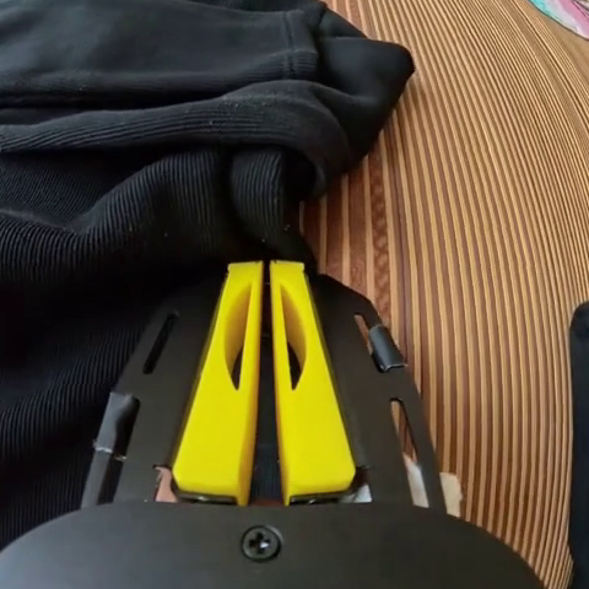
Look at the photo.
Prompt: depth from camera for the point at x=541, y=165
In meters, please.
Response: Approximately 0.318m.

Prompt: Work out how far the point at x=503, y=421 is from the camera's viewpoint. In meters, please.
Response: It's 0.221m away.

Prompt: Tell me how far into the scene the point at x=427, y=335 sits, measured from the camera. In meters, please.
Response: I'd say 0.227m.

